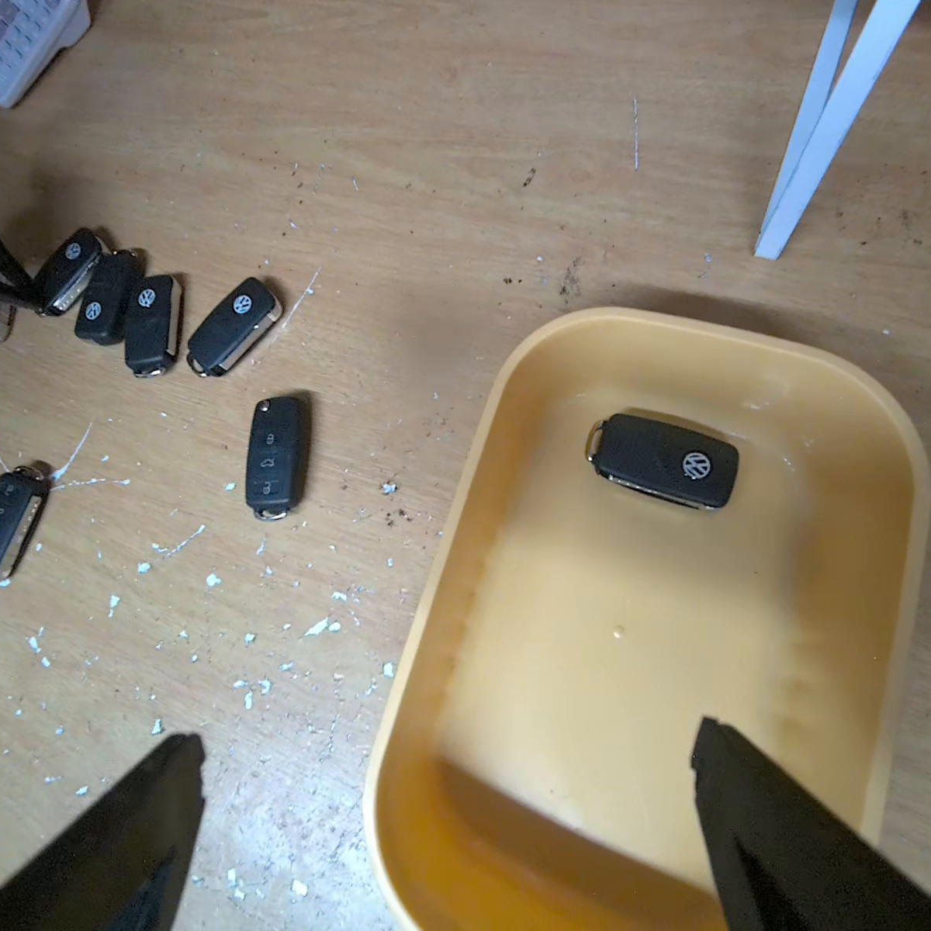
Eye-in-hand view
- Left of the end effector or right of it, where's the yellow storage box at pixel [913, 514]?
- Right!
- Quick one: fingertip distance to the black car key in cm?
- About 20.0 cm from the black car key.
